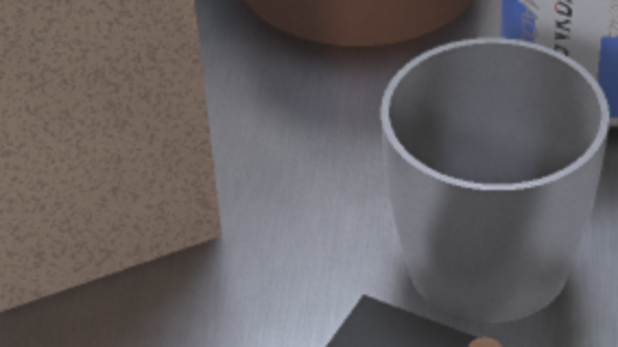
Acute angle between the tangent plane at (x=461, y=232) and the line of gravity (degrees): 4
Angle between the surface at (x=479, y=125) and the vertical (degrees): 7
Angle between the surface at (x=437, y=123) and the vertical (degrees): 6
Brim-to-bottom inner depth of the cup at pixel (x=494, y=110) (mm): 61
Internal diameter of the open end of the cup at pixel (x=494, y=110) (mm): 63
